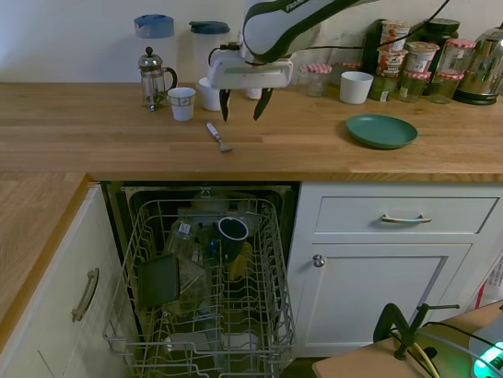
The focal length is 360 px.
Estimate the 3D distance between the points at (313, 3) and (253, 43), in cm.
12.2
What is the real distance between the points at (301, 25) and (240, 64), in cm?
23.5
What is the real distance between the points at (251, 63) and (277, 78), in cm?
9.0
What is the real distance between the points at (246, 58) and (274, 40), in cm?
17.1
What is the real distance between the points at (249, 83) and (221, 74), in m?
0.075
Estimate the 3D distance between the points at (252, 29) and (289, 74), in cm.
24.4
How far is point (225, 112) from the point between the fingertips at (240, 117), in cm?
5.6
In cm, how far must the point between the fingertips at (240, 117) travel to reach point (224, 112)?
5.7
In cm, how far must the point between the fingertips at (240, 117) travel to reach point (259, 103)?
5.8
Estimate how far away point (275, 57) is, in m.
0.651
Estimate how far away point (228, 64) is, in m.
0.798
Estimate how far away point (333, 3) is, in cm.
54.4
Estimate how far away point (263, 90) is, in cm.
88.4
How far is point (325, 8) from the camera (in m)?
0.554
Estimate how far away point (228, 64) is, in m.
0.796
